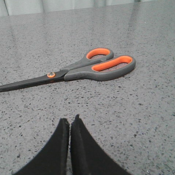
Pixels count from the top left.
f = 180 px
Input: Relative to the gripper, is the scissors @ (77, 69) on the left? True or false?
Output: false
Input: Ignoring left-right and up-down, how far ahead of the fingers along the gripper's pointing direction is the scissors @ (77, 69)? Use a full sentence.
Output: Ignoring sideways offset, the scissors @ (77, 69) is ahead of the fingertips along the approach axis by 13.2cm.
